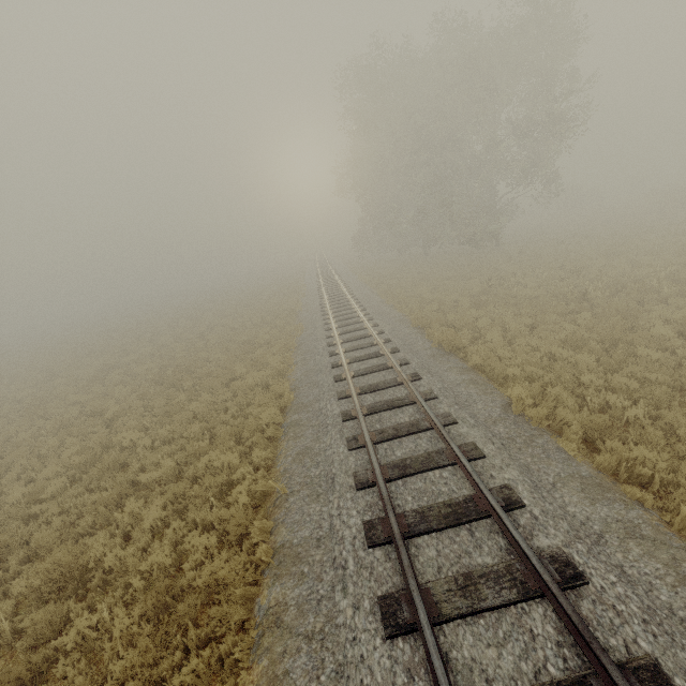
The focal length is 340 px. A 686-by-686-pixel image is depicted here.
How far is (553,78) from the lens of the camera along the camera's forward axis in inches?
922

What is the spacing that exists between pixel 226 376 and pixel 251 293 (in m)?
26.7

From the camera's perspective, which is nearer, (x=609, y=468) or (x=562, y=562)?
(x=562, y=562)

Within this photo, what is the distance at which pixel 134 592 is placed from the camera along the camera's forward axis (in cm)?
584

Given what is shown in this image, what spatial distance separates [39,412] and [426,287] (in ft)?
67.9

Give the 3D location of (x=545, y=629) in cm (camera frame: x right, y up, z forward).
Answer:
(222, -315, 377)

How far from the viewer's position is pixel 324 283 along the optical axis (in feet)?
105

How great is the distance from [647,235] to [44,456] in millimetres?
33184

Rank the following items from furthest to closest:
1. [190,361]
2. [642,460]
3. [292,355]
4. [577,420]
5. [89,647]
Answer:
[190,361], [292,355], [577,420], [642,460], [89,647]

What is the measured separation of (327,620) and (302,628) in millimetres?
333

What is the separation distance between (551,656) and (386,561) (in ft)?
6.75

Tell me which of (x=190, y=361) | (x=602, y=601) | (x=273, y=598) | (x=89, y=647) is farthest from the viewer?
(x=190, y=361)

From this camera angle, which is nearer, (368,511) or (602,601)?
(602,601)

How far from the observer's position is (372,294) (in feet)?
78.7

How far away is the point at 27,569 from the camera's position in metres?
6.93

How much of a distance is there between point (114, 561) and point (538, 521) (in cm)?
726

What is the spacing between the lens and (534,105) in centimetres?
2589

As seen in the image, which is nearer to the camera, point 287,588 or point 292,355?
point 287,588

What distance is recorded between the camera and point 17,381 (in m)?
22.7

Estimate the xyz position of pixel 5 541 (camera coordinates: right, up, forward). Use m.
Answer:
(-7.30, -4.30, 7.43)

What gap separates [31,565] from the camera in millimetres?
7086
